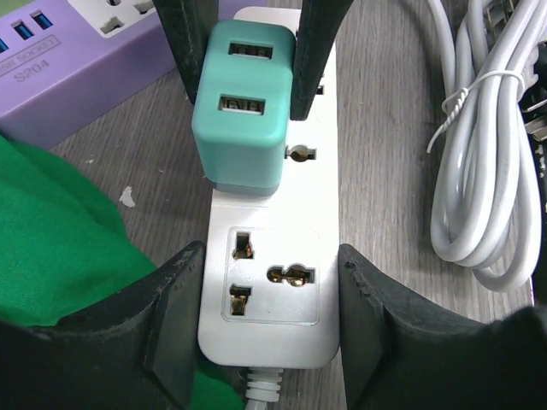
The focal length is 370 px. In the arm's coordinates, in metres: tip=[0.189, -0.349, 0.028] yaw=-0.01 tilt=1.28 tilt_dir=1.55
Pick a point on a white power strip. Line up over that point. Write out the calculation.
White power strip: pixel (268, 313)
Where the gripper would land: (268, 251)
Error right in the image ≈ 0.000 m
Error up in the image ≈ -0.026 m
Image right, in the arm's axes = (cos(yaw), sin(yaw)) = (cos(-0.01), sin(-0.01)) = (1.000, -0.010)
Image up, in the arm's axes = (-sin(yaw), cos(yaw)) = (0.010, 1.000)
Move = error right × image right + error up × image up = 0.000 × (1.000, -0.010) + (-0.026) × (0.010, 1.000) = (0.000, -0.026) m
Target = tip + move = (0.189, -0.349) + (0.000, -0.026) = (0.189, -0.375) m
Distance to move = √(0.000² + (-0.026)²) = 0.026 m
Lined up before moving (within 0.02 m)? 0.026 ≥ 0.02, so no
